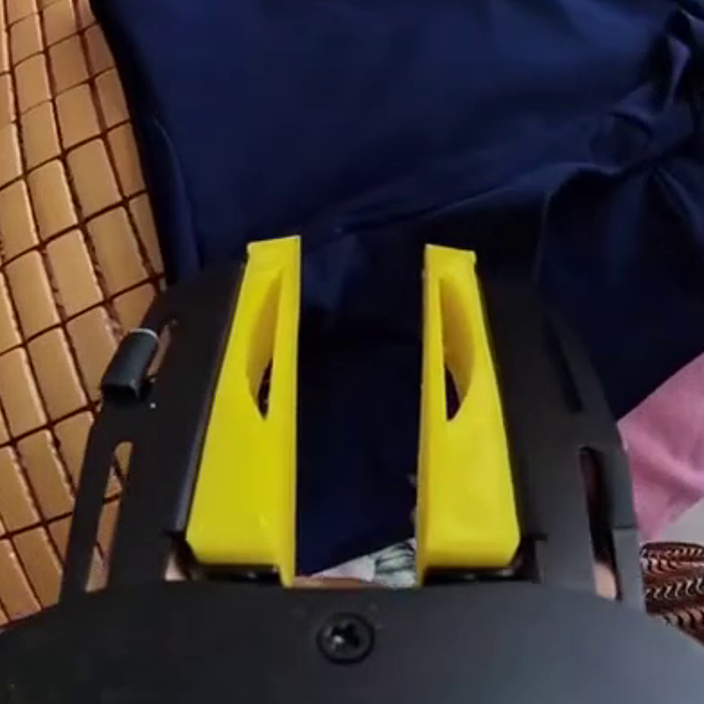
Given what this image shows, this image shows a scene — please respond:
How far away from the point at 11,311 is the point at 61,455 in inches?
2.98

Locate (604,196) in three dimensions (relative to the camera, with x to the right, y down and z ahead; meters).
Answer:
(0.121, -0.069, 0.214)

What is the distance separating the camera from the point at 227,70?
8.26 inches

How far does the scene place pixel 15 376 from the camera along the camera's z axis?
220mm

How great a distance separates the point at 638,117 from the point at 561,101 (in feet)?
0.137

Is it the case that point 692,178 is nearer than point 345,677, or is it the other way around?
point 345,677

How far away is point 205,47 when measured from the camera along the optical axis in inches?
8.20

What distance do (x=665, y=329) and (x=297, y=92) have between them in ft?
0.693

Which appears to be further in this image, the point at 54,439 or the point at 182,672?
the point at 54,439

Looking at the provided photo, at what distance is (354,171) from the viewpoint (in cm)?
21.3

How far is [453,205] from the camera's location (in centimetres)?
19.7

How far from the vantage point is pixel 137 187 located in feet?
0.734

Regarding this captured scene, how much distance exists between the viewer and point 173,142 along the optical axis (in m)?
0.205

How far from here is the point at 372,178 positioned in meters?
0.212

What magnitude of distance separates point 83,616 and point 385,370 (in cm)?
15.6

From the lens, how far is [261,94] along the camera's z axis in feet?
0.697

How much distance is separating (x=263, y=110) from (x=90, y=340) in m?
0.134

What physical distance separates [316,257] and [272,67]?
0.336 ft

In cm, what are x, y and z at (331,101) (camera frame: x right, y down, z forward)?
(-1.0, -11.6, 21.6)

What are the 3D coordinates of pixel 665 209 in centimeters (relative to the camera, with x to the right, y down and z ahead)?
(15.7, -6.5, 21.6)

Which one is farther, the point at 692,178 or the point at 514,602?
the point at 692,178
